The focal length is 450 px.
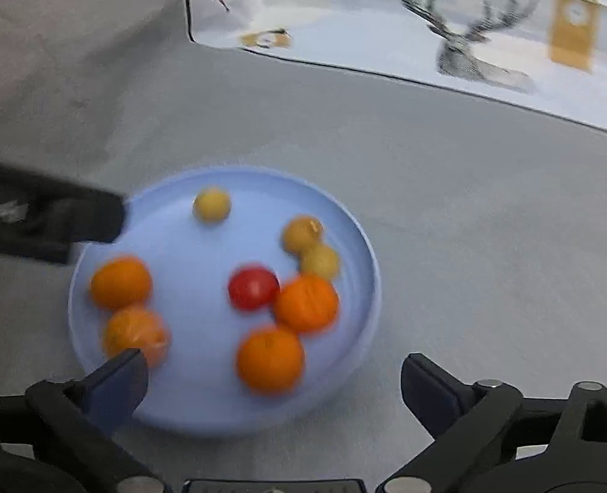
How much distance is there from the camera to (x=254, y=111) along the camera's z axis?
41.9 cm

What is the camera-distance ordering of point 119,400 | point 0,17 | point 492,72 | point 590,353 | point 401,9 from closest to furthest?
1. point 119,400
2. point 590,353
3. point 0,17
4. point 492,72
5. point 401,9

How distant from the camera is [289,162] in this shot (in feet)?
1.222

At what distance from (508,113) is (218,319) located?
1.143 ft

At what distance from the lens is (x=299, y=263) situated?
0.971ft

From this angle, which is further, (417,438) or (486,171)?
(486,171)

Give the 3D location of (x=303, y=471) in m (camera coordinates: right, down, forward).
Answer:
(0.001, 0.118, 0.218)

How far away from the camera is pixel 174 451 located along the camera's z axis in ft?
0.728

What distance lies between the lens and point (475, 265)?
0.993 feet

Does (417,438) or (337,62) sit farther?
(337,62)

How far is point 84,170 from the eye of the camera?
35.5cm

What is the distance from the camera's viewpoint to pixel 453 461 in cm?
6.5

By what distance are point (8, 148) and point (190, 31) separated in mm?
276

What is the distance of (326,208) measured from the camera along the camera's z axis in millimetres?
308

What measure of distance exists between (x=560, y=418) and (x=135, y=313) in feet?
0.713

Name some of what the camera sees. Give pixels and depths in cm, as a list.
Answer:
- red tomato (254,288): 26.5 cm
- pale blue plate (359,268): 28.0 cm

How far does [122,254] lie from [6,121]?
13.9cm

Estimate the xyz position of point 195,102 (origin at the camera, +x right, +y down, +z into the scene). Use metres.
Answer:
(-0.107, -0.144, 0.431)
